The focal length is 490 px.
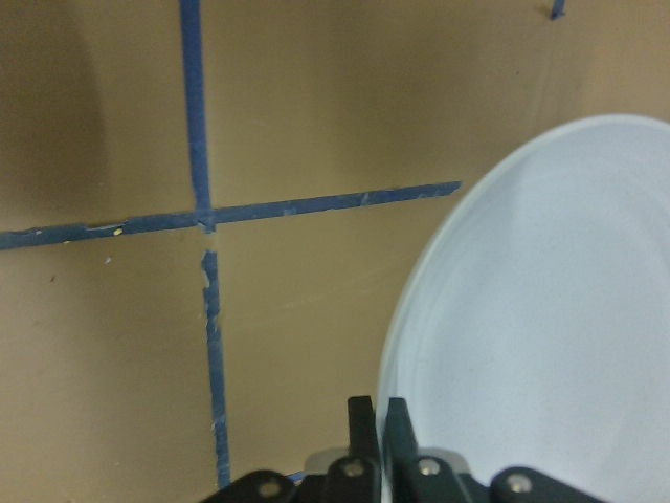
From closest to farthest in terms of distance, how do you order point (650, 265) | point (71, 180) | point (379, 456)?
point (379, 456) → point (650, 265) → point (71, 180)

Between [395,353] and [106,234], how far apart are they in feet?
0.547

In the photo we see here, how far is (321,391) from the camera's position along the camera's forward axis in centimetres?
33.8

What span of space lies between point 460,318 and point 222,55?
174 mm

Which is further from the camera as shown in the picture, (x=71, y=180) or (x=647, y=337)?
(x=71, y=180)

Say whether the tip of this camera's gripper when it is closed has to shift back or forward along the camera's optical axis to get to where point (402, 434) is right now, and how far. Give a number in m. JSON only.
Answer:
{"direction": "back", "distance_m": 0.028}

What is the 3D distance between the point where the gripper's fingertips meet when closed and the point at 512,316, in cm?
6.6

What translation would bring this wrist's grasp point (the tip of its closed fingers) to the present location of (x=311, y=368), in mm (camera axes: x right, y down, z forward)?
(-30, 20, 168)

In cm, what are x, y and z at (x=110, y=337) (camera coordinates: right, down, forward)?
(-12.6, 4.7, 26.8)

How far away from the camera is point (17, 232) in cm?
23.3

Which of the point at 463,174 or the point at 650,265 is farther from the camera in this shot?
the point at 463,174

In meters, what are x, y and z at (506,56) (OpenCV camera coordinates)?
(0.107, -0.125, 0.308)

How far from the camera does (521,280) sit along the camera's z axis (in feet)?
0.587

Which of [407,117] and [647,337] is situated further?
[407,117]

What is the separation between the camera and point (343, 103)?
277mm

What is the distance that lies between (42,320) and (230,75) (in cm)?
15.9

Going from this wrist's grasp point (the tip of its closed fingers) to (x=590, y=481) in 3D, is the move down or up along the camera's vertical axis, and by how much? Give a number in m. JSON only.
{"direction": "down", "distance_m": 0.038}

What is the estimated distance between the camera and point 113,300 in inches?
10.32

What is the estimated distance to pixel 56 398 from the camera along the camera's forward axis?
0.876 feet

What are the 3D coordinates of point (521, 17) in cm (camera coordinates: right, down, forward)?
(11.5, -14.8, 30.4)

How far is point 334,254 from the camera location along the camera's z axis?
30.8 centimetres

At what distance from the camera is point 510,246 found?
0.174 metres

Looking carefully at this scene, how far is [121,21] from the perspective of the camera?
22.2 cm

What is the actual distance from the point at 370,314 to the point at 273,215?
101 mm

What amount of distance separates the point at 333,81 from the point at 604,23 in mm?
202

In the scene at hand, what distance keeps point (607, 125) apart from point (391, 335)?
10.3 cm

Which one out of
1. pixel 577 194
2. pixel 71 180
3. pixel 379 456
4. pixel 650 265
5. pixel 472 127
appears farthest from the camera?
pixel 472 127
